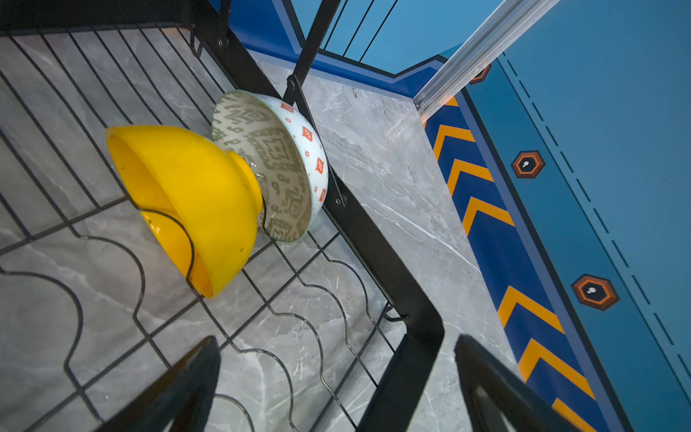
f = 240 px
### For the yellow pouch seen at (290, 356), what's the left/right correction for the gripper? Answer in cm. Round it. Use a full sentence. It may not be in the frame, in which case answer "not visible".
not visible

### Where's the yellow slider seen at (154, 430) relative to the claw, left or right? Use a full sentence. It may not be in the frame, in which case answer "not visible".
not visible

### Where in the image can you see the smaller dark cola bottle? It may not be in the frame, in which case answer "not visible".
not visible

